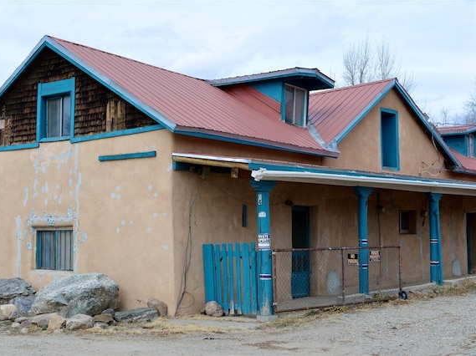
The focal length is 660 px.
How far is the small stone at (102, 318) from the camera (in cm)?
1155.5
